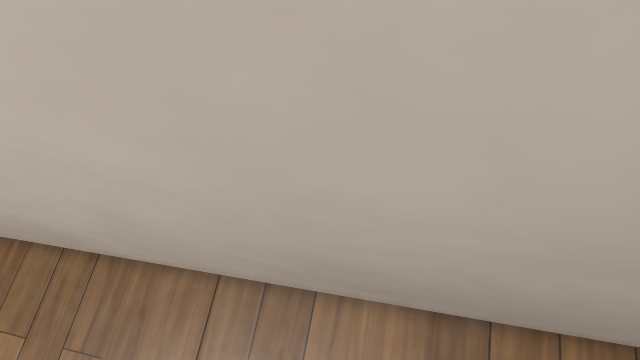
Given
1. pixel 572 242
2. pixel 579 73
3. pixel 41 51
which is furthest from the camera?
pixel 572 242

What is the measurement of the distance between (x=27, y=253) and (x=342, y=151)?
135.8cm

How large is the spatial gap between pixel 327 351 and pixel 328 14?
0.90 m

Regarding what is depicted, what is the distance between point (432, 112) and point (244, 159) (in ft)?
0.47

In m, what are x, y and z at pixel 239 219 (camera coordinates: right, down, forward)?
(-0.088, 0.043, 0.451)

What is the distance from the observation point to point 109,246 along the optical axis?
3.119 ft

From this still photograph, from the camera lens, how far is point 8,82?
0.24 metres

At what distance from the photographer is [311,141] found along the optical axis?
237 mm

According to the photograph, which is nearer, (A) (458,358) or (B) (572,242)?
(B) (572,242)

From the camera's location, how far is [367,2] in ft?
0.44

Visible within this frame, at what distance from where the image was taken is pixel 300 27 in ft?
0.49

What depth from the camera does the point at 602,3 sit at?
0.386 feet

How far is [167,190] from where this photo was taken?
1.302 feet

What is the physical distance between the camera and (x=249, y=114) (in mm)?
221

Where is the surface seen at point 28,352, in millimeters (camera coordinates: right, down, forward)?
(-781, 462, 1107)

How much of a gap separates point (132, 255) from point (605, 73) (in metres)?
1.09

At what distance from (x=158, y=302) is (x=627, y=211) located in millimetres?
1069

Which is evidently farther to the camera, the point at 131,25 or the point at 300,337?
the point at 300,337

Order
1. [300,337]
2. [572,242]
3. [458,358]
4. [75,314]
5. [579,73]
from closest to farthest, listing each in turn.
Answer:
1. [579,73]
2. [572,242]
3. [458,358]
4. [300,337]
5. [75,314]

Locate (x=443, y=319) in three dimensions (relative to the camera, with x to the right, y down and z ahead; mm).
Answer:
(269, 303, 899)

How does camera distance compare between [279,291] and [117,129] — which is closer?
[117,129]

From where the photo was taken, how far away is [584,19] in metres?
0.12

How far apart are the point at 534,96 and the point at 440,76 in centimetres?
3.8
